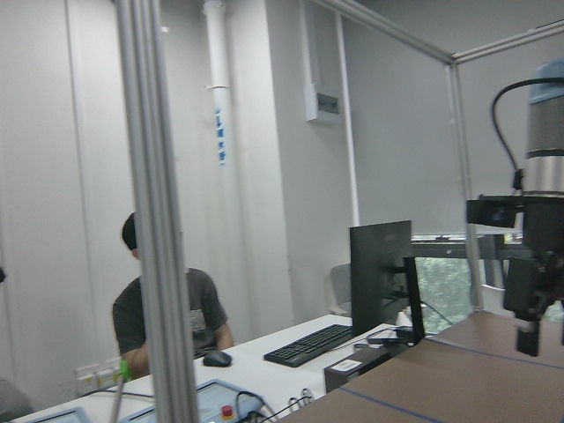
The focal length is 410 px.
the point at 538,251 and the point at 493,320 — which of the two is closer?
the point at 538,251

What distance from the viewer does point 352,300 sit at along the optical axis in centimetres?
105.6

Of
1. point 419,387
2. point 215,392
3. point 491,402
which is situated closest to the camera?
point 491,402

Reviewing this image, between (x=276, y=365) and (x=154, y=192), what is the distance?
78.3 cm

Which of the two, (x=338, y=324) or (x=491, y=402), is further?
(x=338, y=324)

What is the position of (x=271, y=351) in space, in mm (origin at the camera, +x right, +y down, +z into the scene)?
(-32, 434, 1286)

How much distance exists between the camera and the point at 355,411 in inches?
29.81

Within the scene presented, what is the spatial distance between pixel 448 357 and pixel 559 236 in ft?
1.92

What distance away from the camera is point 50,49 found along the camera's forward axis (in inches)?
83.81

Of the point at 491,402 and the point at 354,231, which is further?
the point at 354,231

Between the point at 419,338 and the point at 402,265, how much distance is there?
0.767 ft

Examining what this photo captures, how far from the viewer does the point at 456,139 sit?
1458 mm

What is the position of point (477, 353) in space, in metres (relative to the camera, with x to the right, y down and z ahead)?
(0.471, 0.340, 0.985)

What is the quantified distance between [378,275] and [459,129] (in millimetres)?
660

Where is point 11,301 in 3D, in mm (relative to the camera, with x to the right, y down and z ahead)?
(-1289, 422, 1938)

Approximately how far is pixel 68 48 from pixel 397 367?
7.414 ft

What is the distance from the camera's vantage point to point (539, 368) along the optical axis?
881 mm

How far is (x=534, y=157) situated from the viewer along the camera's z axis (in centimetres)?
50.8

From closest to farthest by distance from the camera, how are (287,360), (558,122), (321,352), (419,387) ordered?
(558,122), (419,387), (287,360), (321,352)

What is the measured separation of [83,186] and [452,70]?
1.86 meters

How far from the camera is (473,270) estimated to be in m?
1.47

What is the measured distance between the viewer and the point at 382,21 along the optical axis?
3.881ft

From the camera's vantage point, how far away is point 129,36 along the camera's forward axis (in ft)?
1.75
